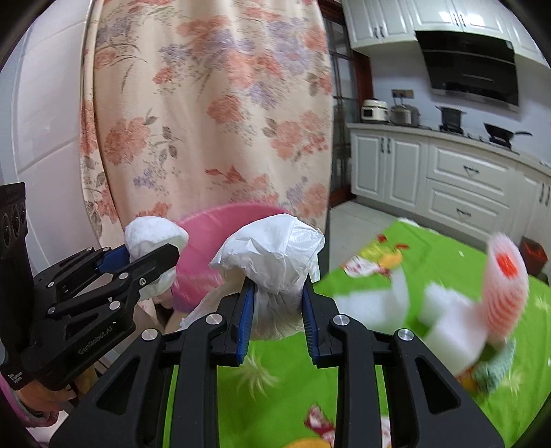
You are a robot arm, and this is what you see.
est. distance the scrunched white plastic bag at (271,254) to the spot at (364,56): 262.2 centimeters
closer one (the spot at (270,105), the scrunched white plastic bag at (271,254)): the scrunched white plastic bag at (271,254)
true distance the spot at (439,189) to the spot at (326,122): 125.8 centimeters
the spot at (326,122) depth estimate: 60.1 centimeters
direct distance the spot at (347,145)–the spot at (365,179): 48.1 centimeters
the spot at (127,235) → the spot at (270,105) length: 48.7 centimeters
